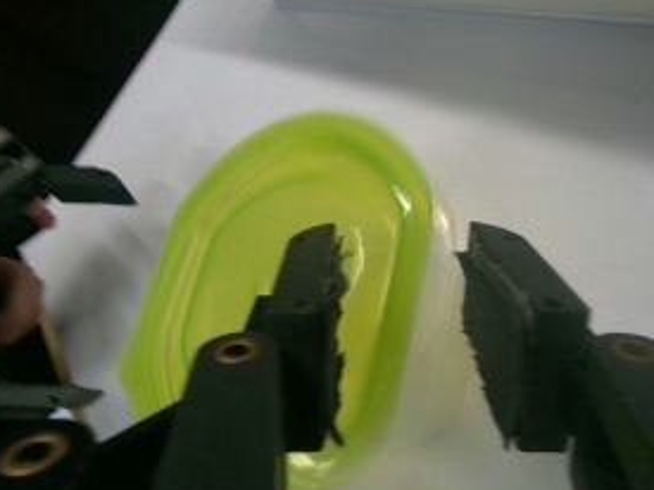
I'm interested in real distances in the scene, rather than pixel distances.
The vector from the point at (650, 217) to the point at (250, 120) has a length of 21 cm.
Comparing how far the point at (650, 217) and the point at (250, 120) are from the camera, the nearer is the point at (650, 217).
Of the point at (453, 82) and the point at (131, 120), the more remote from the camera is the point at (131, 120).
In the real scene, the point at (131, 120) and the point at (545, 386) are separated by 39 cm, point to point.
